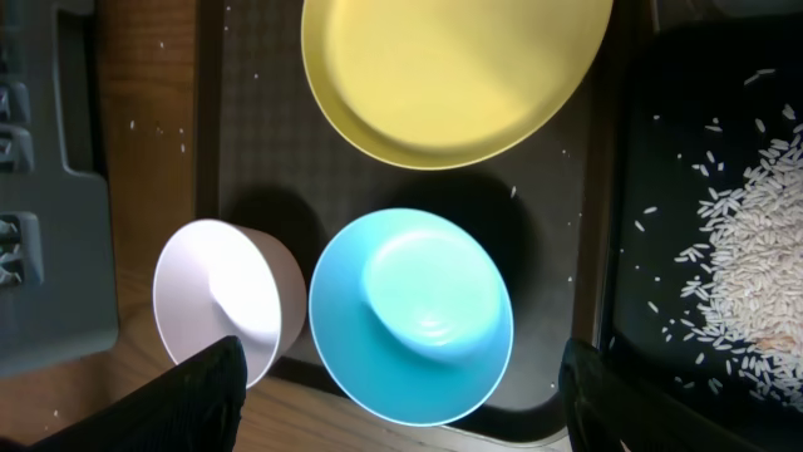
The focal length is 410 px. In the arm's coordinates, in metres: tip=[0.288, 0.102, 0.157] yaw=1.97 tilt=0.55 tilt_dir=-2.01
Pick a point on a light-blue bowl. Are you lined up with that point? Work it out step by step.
Light-blue bowl: at (410, 314)
Spot straight below the gripper: (501, 277)
Gap right in the picture ≈ -0.059 m
Gap up in the picture ≈ -0.029 m
Picture right, in the arm's axes = (cos(yaw), sin(yaw)) = (cos(1.97), sin(1.97)) = (-0.389, 0.921)
Picture up, in the arm's axes = (-sin(yaw), cos(yaw)) = (-0.921, -0.389)
Move = gap right * picture right + gap up * picture up = -0.059 * (-0.389, 0.921) + (-0.029) * (-0.921, -0.389) = (0.050, -0.043) m
Goal = tip + move = (0.288, 0.102) + (0.050, -0.043) = (0.338, 0.059) m
Distance to move = sqrt(0.050^2 + (-0.043)^2) = 0.066 m
Lined up (within 0.02 m)? 0.066 >= 0.02, so no
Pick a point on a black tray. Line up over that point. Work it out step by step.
Black tray: at (698, 64)
Spot straight below the gripper: (501, 277)
Gap right in the picture ≈ 0.097 m
Gap up in the picture ≈ 0.114 m
Picture right, in the arm's axes = (cos(yaw), sin(yaw)) = (cos(1.97), sin(1.97)) = (-0.389, 0.921)
Picture up, in the arm's axes = (-sin(yaw), cos(yaw)) = (-0.921, -0.389)
Move = gap right * picture right + gap up * picture up = 0.097 * (-0.389, 0.921) + 0.114 * (-0.921, -0.389) = (-0.143, 0.045) m
Goal = tip + move = (0.288, 0.102) + (-0.143, 0.045) = (0.145, 0.147) m
Distance to move = sqrt((-0.143)^2 + 0.045^2) = 0.150 m
Lined up before moving (within 0.02 m)? 0.150 >= 0.02, so no
